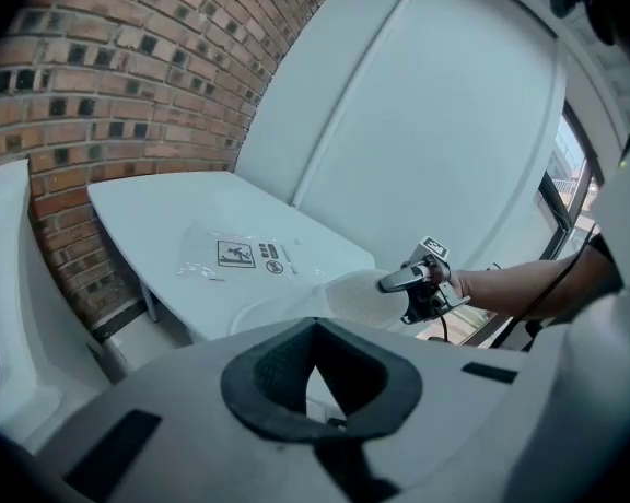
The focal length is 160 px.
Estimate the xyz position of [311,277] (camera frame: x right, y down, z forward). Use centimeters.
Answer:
(-0.9, 6.1, 38.6)

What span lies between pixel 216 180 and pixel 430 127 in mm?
902

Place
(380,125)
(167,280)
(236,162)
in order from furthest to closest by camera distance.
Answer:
(236,162), (380,125), (167,280)

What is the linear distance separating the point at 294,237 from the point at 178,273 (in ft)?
1.085

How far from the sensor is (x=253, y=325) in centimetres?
22.4

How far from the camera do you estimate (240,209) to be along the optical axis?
475mm

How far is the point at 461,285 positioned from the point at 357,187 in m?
0.549

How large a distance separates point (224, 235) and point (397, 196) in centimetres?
66.4

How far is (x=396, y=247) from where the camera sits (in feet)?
2.381

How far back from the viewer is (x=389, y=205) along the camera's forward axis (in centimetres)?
66.5

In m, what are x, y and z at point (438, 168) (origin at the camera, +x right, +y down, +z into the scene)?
(0.520, -0.340, 0.552)

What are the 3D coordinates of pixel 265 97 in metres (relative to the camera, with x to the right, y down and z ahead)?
(-0.241, -0.741, 0.594)

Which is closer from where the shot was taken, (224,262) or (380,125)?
(224,262)

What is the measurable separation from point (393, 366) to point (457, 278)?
330mm

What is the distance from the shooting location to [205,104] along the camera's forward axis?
0.398 metres

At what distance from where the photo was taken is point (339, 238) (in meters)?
0.677

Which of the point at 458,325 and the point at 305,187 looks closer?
the point at 305,187

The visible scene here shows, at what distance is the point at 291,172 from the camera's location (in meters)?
0.713

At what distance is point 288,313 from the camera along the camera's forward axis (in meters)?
0.272

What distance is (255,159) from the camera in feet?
2.390

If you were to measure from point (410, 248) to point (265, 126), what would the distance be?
90.8cm

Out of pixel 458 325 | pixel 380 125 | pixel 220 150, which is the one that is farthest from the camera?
pixel 458 325

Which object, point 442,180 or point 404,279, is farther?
point 442,180
